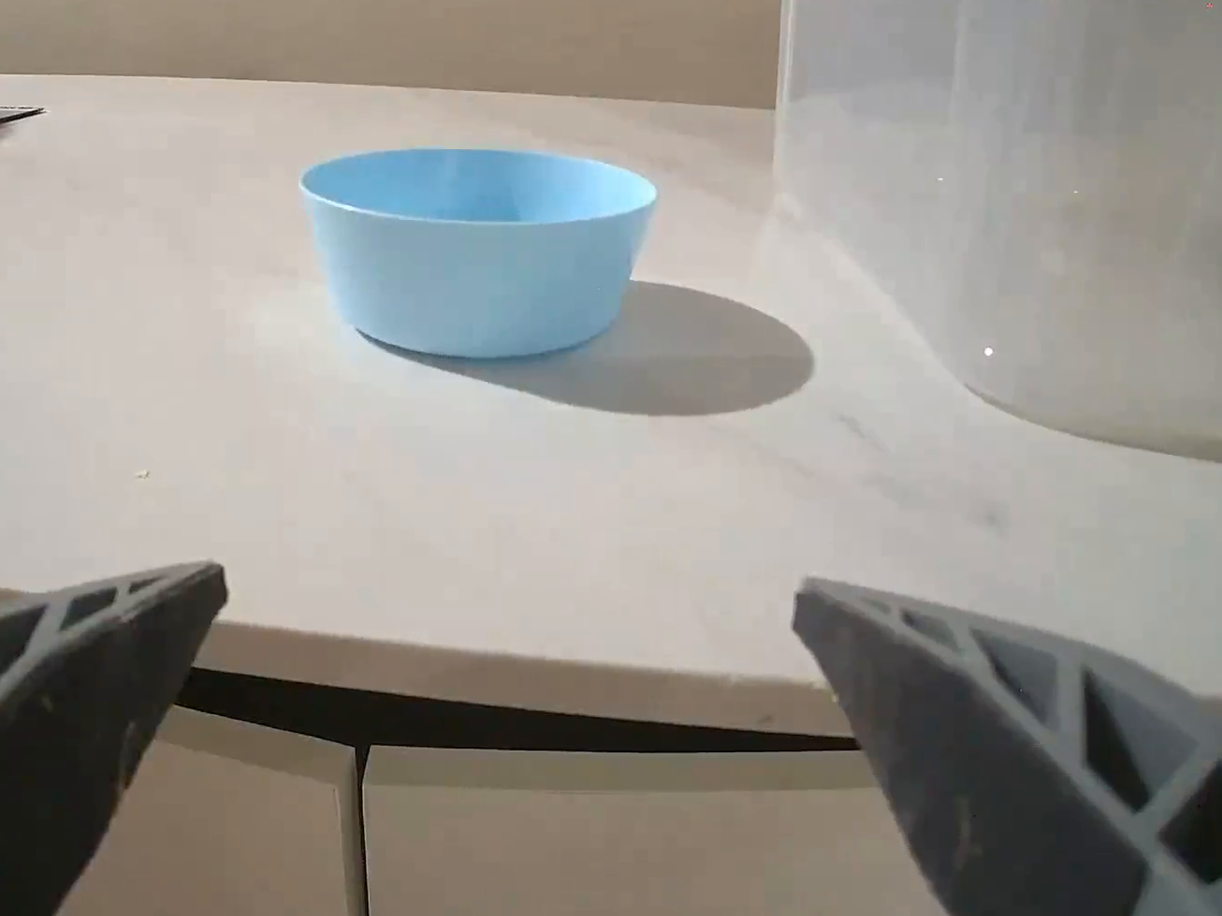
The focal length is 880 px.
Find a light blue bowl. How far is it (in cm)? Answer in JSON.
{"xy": [456, 254], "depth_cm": 24.6}
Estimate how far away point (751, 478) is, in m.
0.216
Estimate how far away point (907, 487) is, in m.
0.214
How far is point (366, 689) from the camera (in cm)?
15.5
